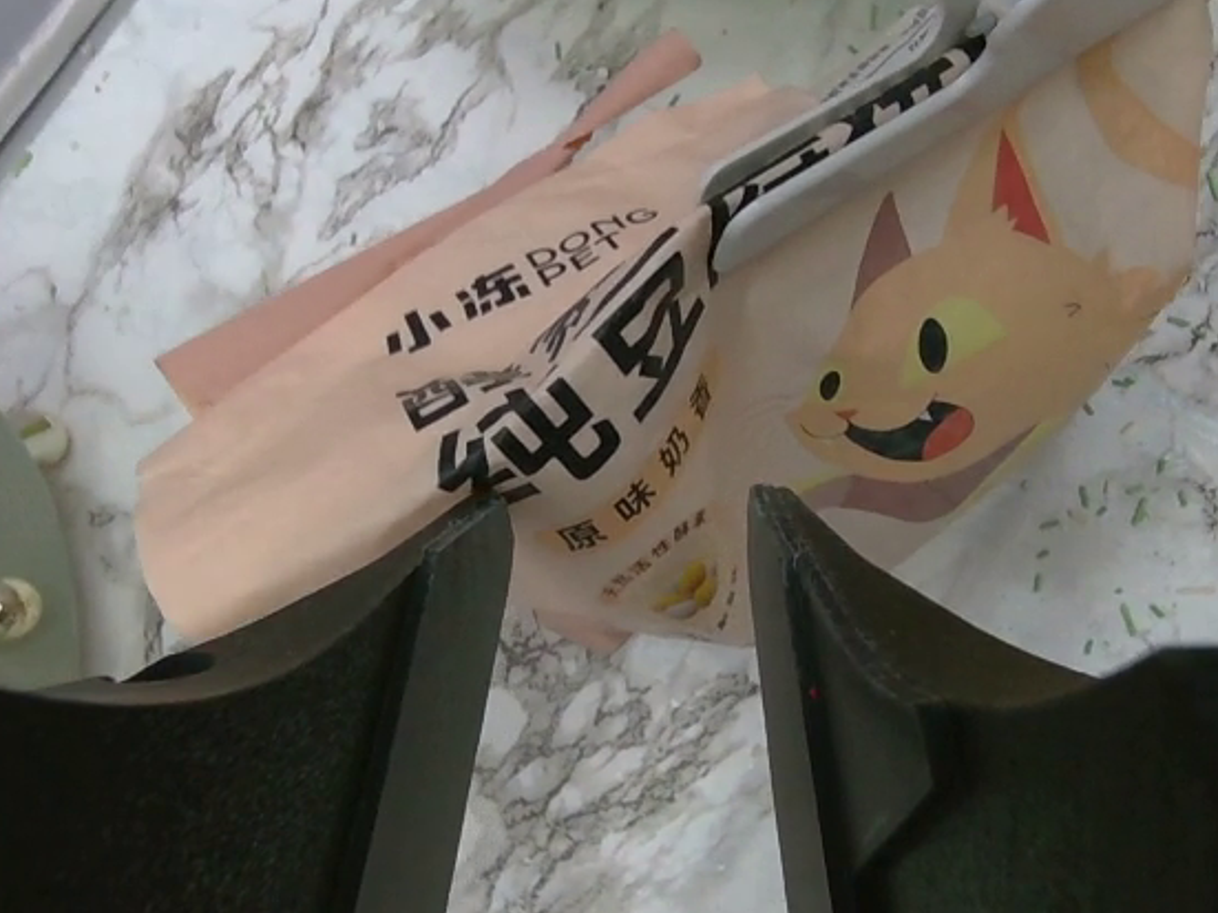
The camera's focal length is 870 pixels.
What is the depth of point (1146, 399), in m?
0.286
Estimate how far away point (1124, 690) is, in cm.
3.6
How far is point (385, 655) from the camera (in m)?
0.083
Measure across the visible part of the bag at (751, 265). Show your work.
Physical span ≈ 13.2 cm
Edge pixels: (657, 114), (923, 539)
Span in the image = √((923 - 657)² + (539 - 114)²) = 501 px
